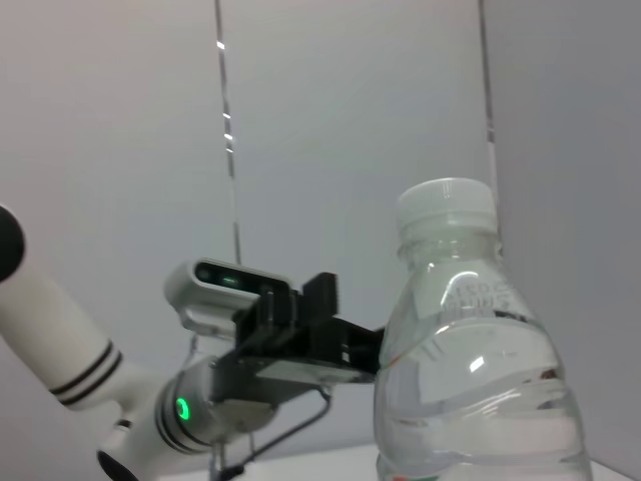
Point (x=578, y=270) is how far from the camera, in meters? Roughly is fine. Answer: The camera is 0.78 m from point (x=578, y=270).
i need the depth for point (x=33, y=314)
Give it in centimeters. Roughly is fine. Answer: Estimated at 45 cm.
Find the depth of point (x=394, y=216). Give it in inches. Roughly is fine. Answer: Close to 36 in.
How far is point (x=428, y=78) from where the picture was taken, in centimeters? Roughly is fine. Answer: 93 cm from the camera.
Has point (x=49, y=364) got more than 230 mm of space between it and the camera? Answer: Yes.
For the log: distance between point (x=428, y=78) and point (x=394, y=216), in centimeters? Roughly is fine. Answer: Roughly 22 cm in a straight line.
